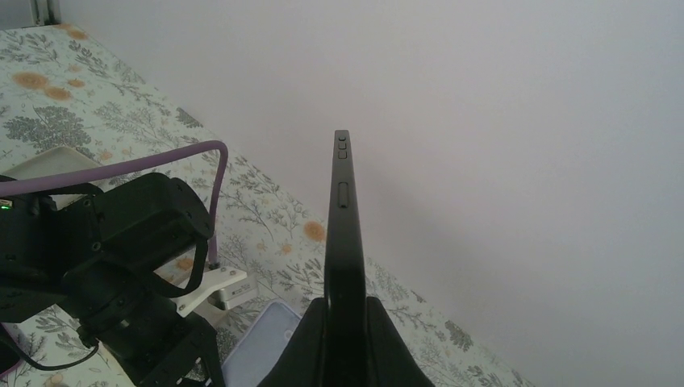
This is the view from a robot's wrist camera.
1. Distance of the spot at pixel x=514, y=54 from camera < 24 cm?
no
2. what depth is the spot at pixel x=436, y=100 at
I need it in centimeters.
42.9
3. Now find how far the spot at pixel x=526, y=53 is from the spot at pixel x=29, y=295. I need it in centimeters.
46.1
